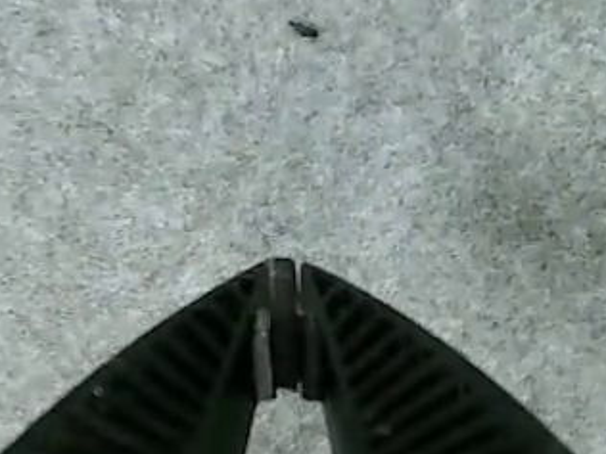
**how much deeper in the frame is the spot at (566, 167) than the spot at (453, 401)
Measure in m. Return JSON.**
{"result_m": 0.078}

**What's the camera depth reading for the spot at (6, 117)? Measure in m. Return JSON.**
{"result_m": 0.184}

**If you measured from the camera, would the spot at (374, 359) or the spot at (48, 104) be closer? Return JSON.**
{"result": "spot at (374, 359)"}

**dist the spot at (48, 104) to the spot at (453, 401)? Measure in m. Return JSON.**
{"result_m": 0.117}

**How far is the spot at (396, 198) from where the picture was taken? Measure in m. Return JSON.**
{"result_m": 0.183}

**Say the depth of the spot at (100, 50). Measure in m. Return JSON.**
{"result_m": 0.178}

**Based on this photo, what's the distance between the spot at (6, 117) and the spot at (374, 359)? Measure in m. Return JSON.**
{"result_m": 0.111}

